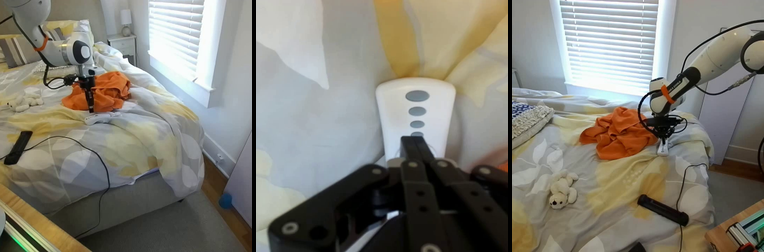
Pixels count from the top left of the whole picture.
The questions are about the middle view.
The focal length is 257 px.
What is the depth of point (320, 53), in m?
0.207
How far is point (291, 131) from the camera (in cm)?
23.6
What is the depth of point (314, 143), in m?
0.236
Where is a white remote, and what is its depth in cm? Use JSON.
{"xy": [392, 108], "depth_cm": 19.0}
